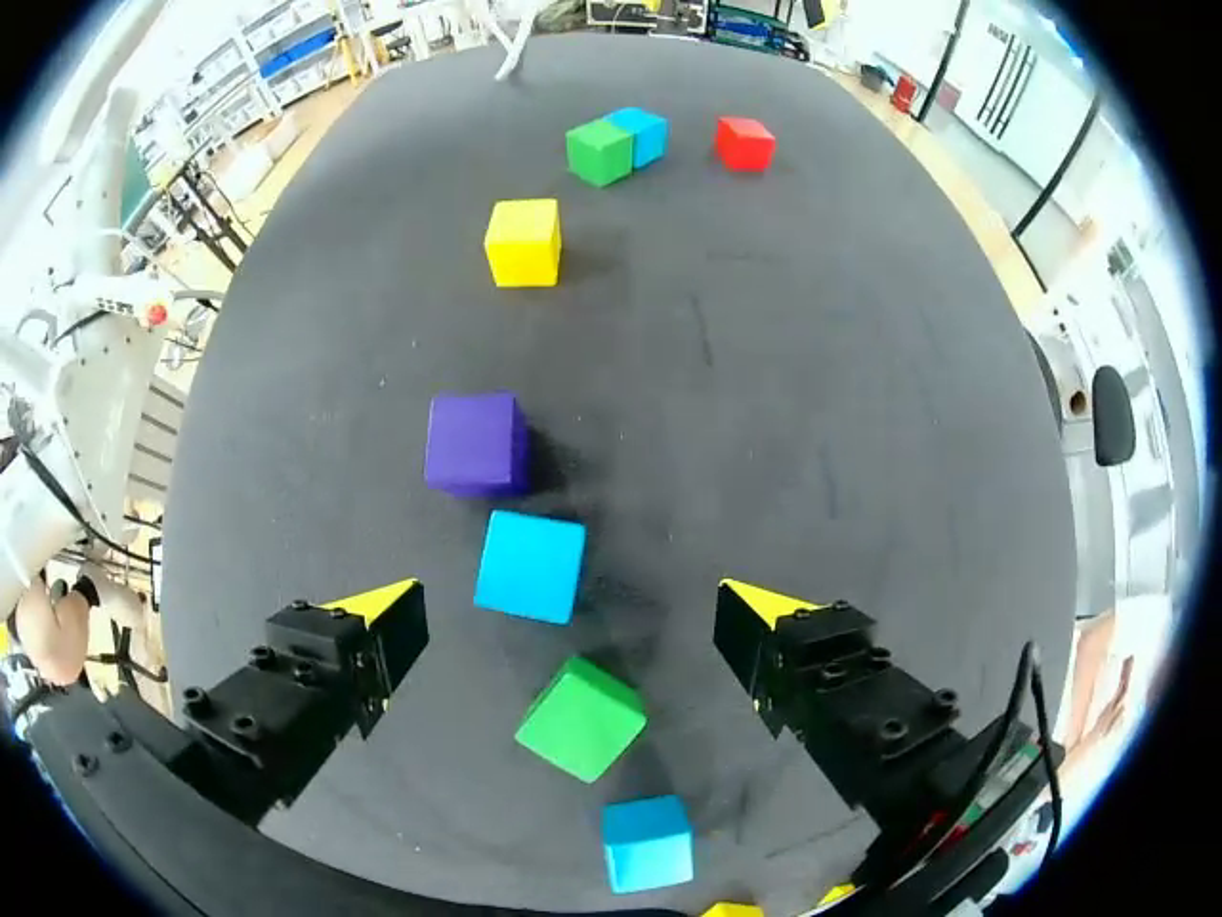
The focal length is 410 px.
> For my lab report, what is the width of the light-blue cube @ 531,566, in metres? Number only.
0.031
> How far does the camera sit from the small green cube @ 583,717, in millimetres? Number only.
101
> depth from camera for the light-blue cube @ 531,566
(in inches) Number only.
4.6
